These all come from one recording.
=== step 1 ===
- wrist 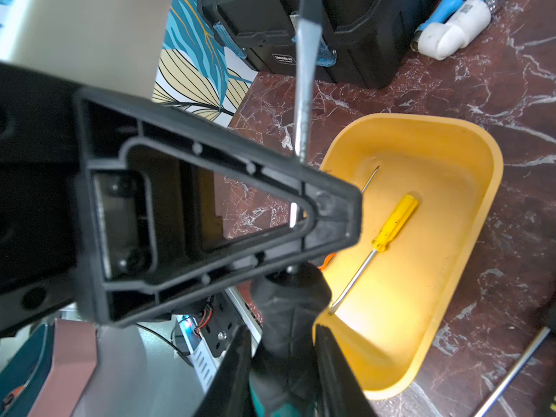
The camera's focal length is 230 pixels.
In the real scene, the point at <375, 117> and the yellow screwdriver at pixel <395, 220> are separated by 109 mm, point to point.
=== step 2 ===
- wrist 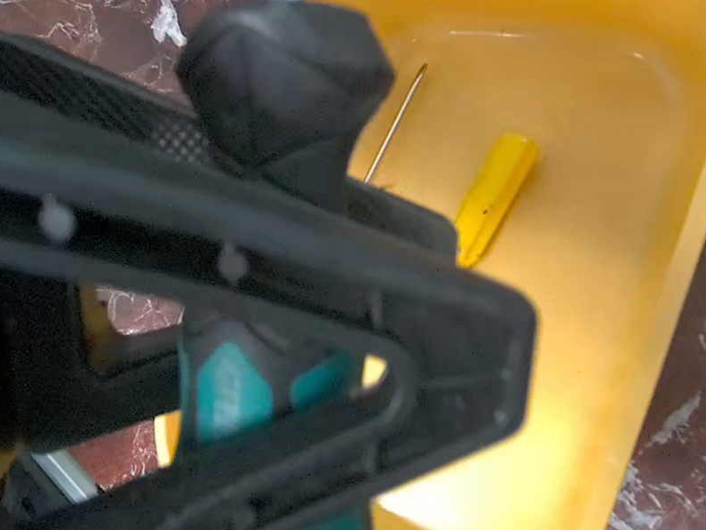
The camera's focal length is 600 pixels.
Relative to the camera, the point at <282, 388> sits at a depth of 66 mm.
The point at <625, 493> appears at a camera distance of 234 mm.
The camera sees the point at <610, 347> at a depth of 240 mm.
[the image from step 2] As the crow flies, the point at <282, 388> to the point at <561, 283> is 206 mm.
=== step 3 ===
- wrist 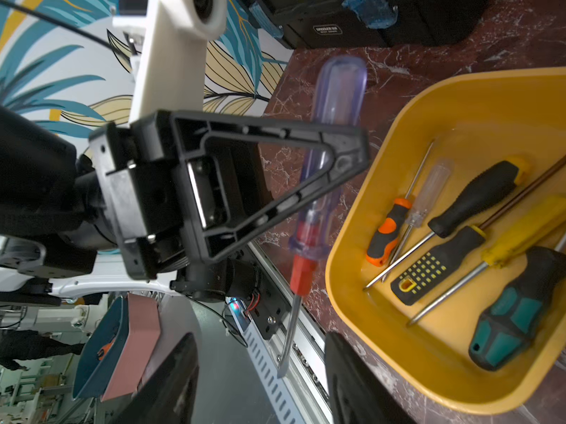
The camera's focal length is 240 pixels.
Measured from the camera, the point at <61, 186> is 121 mm away.
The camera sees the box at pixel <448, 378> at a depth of 214 mm.
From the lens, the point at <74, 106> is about 425 mm away.
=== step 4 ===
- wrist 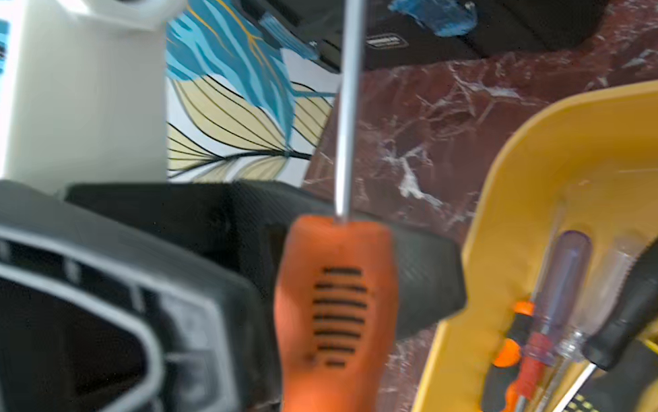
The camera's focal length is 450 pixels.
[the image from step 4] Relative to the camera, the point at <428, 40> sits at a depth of 447 mm.
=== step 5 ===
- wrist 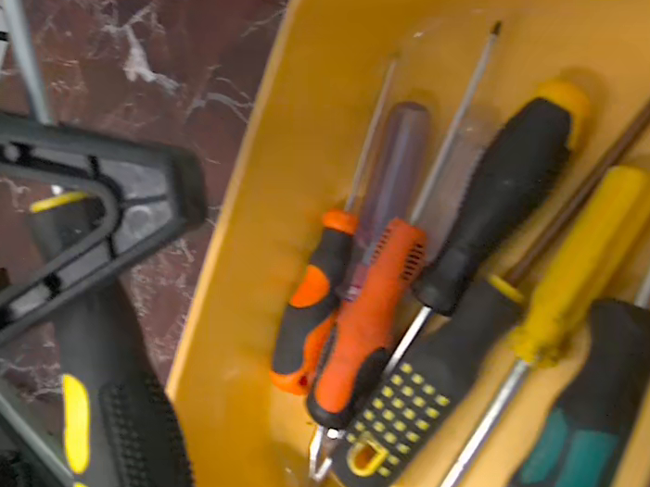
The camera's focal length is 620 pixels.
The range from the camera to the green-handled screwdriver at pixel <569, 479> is 205 mm.
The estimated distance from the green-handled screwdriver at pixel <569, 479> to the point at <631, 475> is 45 mm.
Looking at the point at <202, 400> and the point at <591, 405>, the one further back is the point at <202, 400>.
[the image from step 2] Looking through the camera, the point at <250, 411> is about 66 mm away.
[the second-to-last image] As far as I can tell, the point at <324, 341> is 70 mm from the camera.
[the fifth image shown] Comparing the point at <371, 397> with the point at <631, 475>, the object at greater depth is the point at <371, 397>.
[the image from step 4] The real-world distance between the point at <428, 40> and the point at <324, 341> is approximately 420 mm.
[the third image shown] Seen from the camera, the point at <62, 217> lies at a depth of 126 mm.
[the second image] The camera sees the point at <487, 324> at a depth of 67 mm.
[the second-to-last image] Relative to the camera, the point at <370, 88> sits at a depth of 590 mm.
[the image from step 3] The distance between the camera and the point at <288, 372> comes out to 350 mm.
